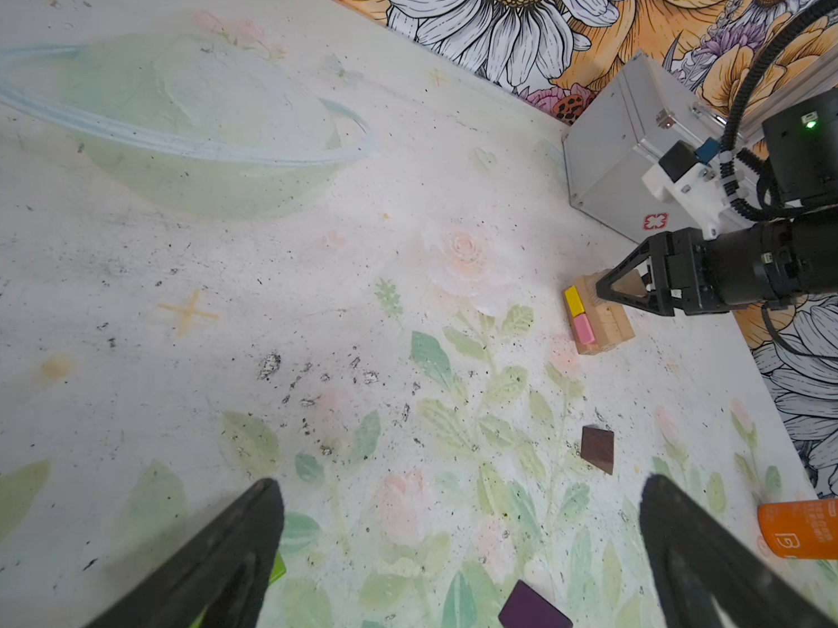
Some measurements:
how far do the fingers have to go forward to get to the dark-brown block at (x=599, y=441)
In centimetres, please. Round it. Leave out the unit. 20
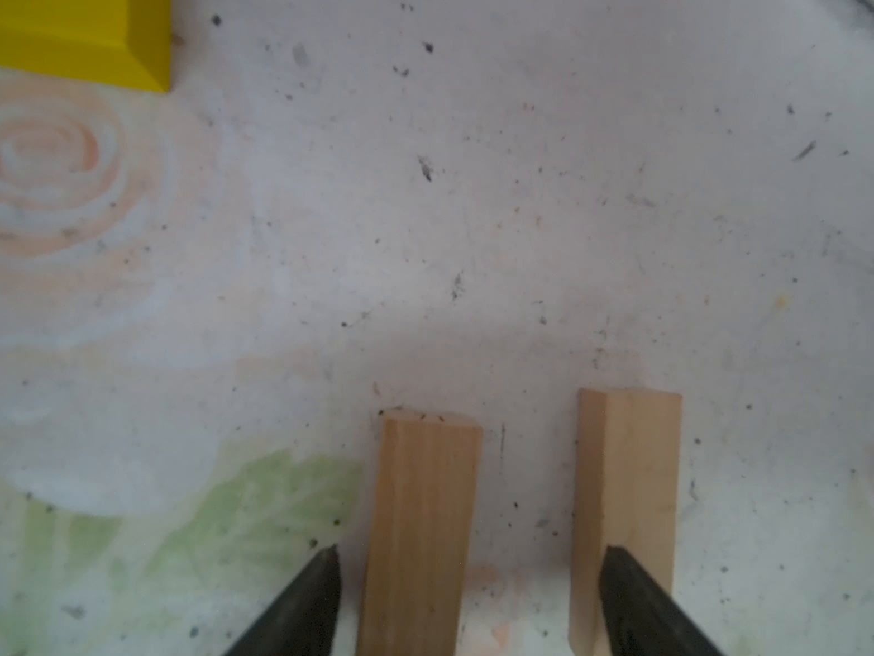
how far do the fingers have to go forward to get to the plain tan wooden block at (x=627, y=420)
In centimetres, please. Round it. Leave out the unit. 2
